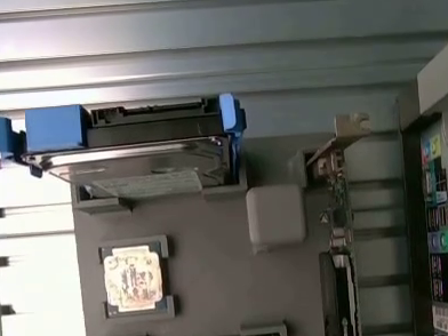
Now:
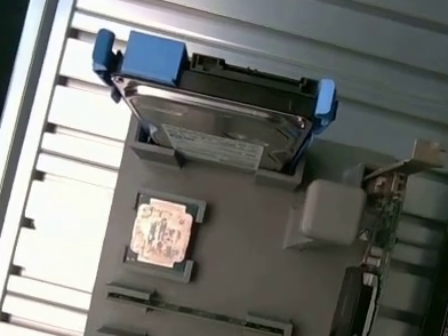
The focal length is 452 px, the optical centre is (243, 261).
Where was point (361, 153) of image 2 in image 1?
[298, 140]
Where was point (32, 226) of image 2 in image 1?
[12, 312]
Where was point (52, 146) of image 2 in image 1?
[5, 230]
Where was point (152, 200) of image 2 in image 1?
[114, 251]
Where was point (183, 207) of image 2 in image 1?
[146, 247]
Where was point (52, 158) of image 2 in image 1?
[8, 241]
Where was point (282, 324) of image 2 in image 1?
[276, 327]
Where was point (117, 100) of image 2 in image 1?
[39, 174]
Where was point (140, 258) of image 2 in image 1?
[121, 310]
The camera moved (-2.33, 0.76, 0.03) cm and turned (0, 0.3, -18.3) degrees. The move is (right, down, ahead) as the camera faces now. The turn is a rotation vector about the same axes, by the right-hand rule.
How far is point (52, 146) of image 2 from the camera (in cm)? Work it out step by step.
Match in image 1: (5, 230)
Lens distortion: small
Without the rotation = (5, 230) rotated by (0, -0.3, 18.3) degrees = (24, 156)
Shift in x = 24 - 52 = -28 px
Pixels from centre = 24 - 243 = -219 px
Depth = (focal length * move right - pixels from centre * move ahead) / shift = (452 * (-2.33) - (-219) * 0.03) / (-28) = (-1053.16 - (-6.57)) / (-28) = -1046.59 / (-28) = 37.4 cm
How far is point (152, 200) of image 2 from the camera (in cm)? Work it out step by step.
Match in image 1: (114, 251)
Lens distortion: small
Without the rotation = (114, 251) rotated by (0, -0.3, 18.3) degrees = (121, 211)
Shift in x = 121 - 152 = -31 px
Pixels from centre = 121 - 243 = -122 px
Depth = (focal length * move right - pixels from centre * move ahead) / shift = (452 * (-2.33) - (-122) * 0.03) / (-31) = (-1053.16 - (-3.66)) / (-31) = -1049.5 / (-31) = 33.9 cm
